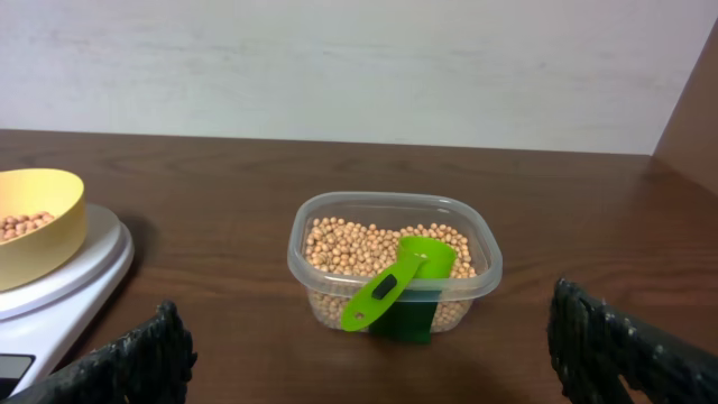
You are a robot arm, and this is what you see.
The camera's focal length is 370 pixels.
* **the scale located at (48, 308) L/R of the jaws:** left
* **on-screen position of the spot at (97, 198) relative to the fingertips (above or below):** above
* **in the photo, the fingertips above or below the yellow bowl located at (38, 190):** below
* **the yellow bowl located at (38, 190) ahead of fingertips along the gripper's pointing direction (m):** 0.22
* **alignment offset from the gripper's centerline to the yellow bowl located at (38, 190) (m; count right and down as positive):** [-0.28, 0.05]
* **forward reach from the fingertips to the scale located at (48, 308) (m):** 0.14
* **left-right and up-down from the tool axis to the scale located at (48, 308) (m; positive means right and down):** [-0.23, 0.11]
